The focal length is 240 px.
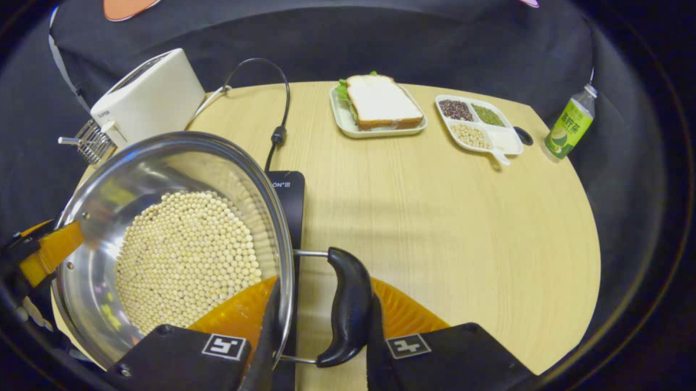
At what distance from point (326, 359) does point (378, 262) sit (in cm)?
16.7

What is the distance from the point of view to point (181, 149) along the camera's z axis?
0.170m

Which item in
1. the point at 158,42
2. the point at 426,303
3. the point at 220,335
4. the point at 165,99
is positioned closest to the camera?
the point at 220,335

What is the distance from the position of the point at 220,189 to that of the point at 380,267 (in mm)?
192

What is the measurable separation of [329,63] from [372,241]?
484mm

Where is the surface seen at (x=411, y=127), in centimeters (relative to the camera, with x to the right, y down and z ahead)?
(10.3, -12.1, 34.4)

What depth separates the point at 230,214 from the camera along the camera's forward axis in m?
0.195

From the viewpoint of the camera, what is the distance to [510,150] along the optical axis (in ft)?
1.096

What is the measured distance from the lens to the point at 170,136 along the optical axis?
0.539 ft

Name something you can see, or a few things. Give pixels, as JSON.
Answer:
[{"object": "induction cooktop", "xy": [287, 214]}]

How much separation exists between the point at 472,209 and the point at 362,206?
15.5 cm

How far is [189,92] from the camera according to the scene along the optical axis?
341 millimetres

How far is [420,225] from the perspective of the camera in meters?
0.275

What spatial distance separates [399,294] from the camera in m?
0.117

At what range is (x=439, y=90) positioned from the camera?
0.440 metres

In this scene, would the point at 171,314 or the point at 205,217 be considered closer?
the point at 171,314

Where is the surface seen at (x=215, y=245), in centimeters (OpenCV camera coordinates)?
(-11.7, 5.2, 17.9)

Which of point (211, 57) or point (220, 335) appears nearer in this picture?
point (220, 335)
